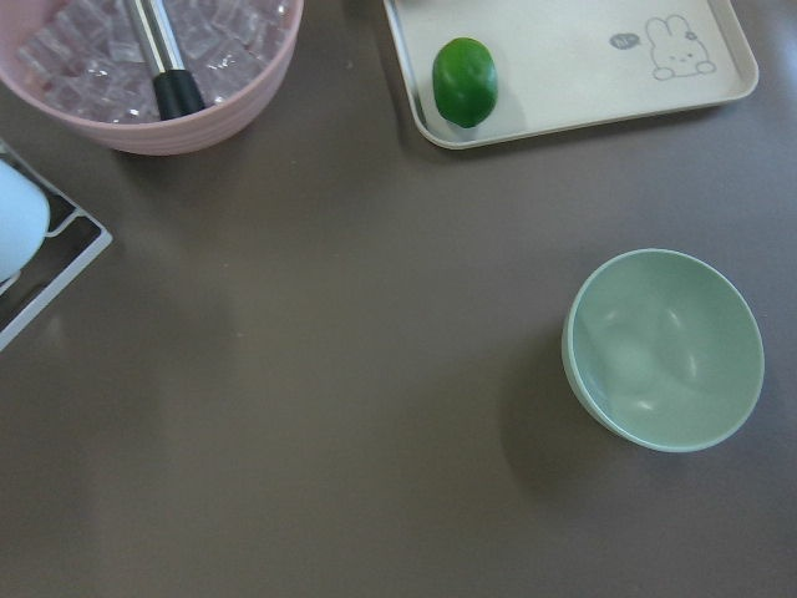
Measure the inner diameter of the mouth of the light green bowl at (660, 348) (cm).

13 cm.

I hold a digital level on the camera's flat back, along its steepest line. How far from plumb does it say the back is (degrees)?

73 degrees.

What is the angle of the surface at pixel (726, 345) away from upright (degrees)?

25 degrees.

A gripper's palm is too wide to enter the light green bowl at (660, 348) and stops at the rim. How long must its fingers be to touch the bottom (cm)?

5 cm.

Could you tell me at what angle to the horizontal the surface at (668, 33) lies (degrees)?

0 degrees.

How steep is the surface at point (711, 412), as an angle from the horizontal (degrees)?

68 degrees.

